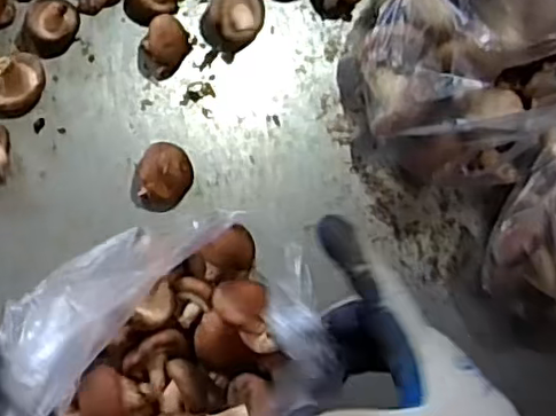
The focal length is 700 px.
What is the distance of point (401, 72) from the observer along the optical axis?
533mm

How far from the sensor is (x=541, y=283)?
1.757 ft

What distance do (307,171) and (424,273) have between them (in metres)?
0.123

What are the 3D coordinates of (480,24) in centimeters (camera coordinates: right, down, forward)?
(12.9, -12.1, 48.2)

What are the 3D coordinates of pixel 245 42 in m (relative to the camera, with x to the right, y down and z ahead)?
(-0.027, -0.130, 0.550)

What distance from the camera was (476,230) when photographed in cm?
59.8

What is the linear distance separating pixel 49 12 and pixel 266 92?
18.1 cm

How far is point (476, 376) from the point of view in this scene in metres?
0.383

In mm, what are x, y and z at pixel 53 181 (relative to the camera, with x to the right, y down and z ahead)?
(-173, -20, 518)

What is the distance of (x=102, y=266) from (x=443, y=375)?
0.228 metres

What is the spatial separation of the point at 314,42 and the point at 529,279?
238 millimetres

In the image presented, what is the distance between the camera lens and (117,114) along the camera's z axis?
533mm

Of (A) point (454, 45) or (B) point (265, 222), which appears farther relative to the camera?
(B) point (265, 222)

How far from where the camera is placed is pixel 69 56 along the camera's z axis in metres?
0.529

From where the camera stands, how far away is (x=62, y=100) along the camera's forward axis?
52.3 cm

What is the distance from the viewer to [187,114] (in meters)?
0.548

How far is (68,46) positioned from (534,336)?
431mm

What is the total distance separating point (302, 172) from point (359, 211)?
0.055m

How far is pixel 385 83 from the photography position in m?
0.539
